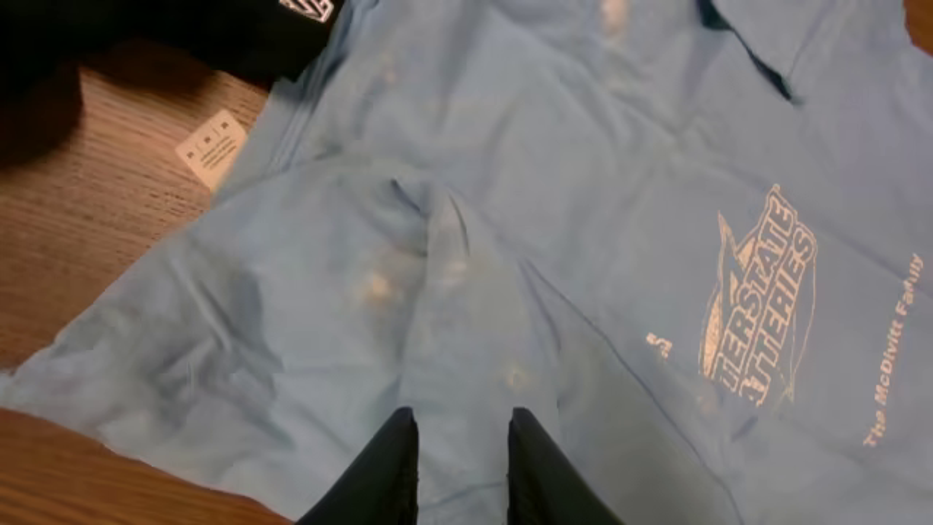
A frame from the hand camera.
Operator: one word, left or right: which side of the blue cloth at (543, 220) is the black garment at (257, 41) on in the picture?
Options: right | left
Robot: left
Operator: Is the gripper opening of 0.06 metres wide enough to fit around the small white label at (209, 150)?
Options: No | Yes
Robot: Yes
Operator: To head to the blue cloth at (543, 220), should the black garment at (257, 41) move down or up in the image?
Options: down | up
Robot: down
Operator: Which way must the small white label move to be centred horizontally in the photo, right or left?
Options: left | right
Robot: right
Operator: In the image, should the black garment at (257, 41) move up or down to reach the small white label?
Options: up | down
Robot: down
